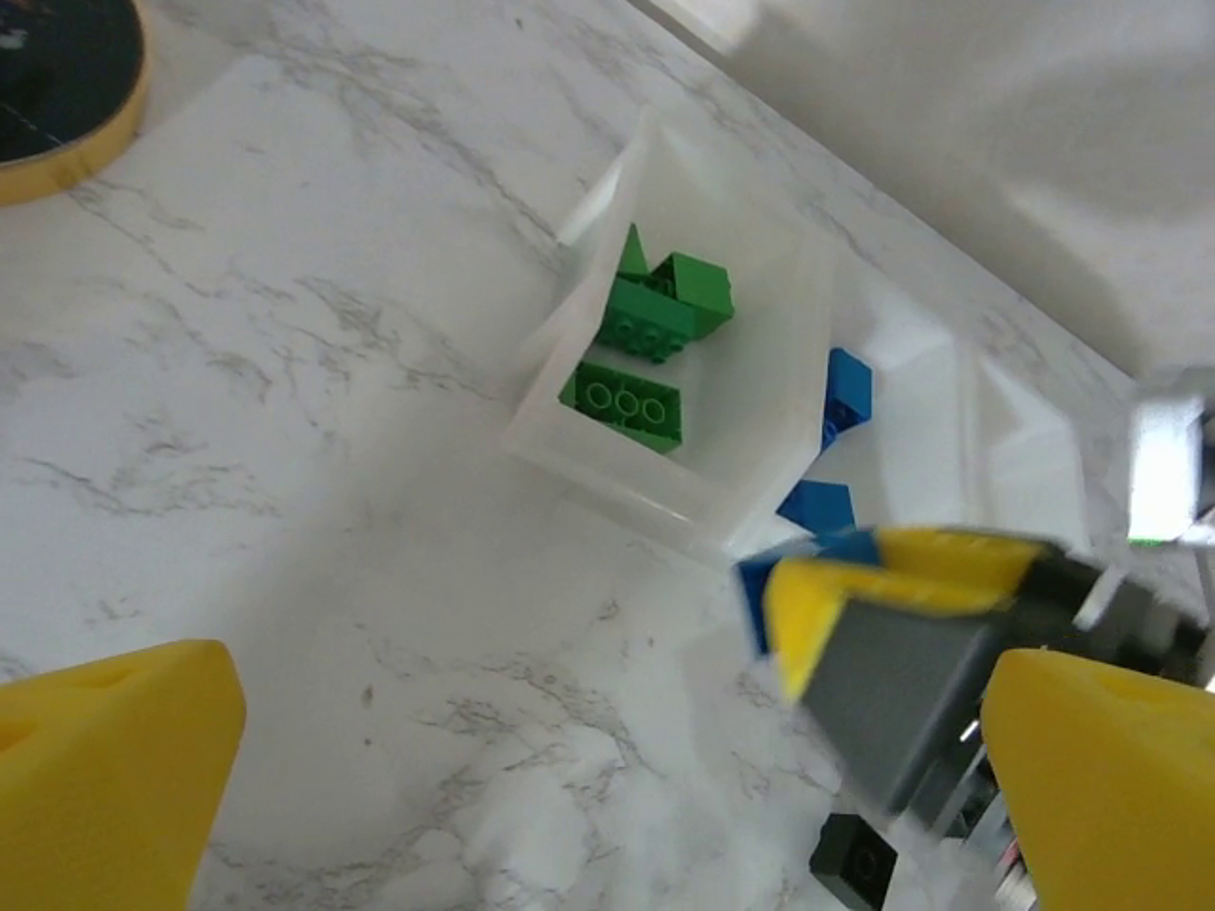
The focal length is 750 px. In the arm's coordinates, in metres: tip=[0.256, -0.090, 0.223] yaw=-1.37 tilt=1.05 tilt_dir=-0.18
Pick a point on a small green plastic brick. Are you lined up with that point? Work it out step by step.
Small green plastic brick: pixel (648, 323)
Where the gripper would land, going straight down: (282, 737)
Offset right in the picture ≈ 0.135 m
Offset up in the picture ≈ 0.202 m
Picture right, in the arm's axes = (cos(yaw), sin(yaw)) = (cos(-1.37), sin(-1.37)) = (0.199, -0.980)
Picture up, in the arm's axes = (-sin(yaw), cos(yaw)) = (0.980, 0.199)
Move = offset right × picture right + offset up × picture up = 0.135 × (0.199, -0.980) + 0.202 × (0.980, 0.199) = (0.225, -0.092) m
New position = tip + move = (0.256, -0.090) + (0.225, -0.092) = (0.481, -0.182) m
Distance to move = √(0.225² + (-0.092)²) = 0.243 m
Lined up (within 0.02 m)? 0.243 ≥ 0.02, so no
